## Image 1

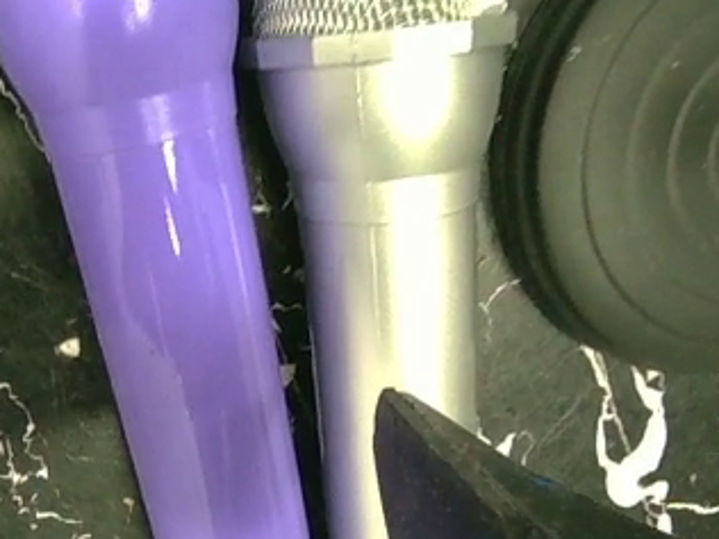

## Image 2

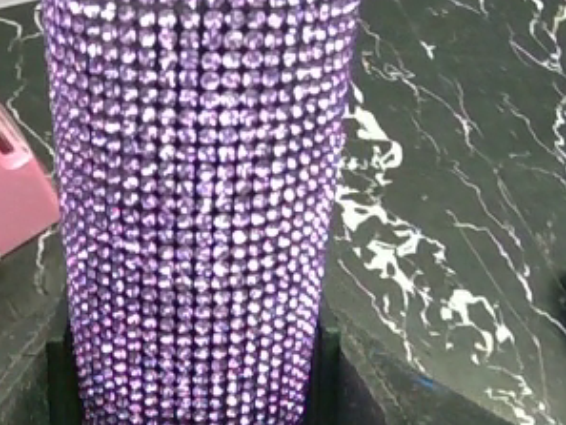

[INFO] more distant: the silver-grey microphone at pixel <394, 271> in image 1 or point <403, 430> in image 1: the silver-grey microphone at pixel <394, 271> in image 1
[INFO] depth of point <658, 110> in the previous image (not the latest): 205 millimetres
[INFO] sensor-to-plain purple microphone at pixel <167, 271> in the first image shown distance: 157 millimetres
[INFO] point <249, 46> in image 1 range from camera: 163 millimetres
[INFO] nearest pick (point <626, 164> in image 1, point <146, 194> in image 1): point <146, 194> in image 1
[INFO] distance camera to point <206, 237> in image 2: 97 millimetres
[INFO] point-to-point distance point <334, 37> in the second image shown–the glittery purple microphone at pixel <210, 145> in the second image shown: 21 millimetres
